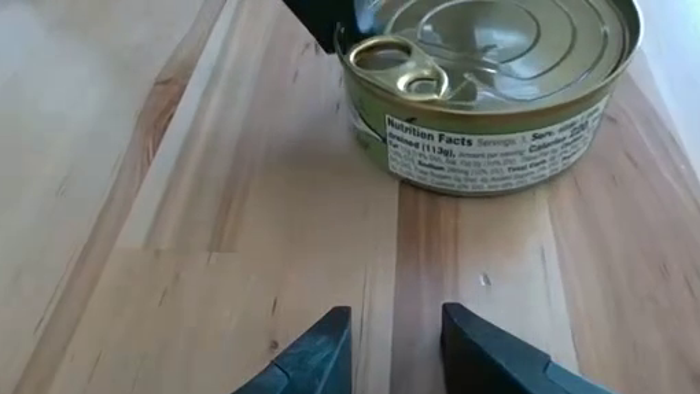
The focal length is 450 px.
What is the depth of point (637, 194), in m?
0.130
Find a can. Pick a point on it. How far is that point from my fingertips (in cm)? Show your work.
Where the fingertips would meet: at (404, 324), depth: about 10.9 cm
Can: at (489, 83), depth: about 12.2 cm
Ahead = object depth - fingertip depth = 12.2 - 10.9 = 1.3 cm
Right of the fingertips: about 2.5 cm
Down from the fingertips: about -6.4 cm
Total distance = sqrt(ahead^2 + right^2 + down^2) = sqrt(1.3^2 + 2.5^2 + (-6.4)^2) = 7.0 cm
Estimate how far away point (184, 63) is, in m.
0.189
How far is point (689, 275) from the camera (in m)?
0.115
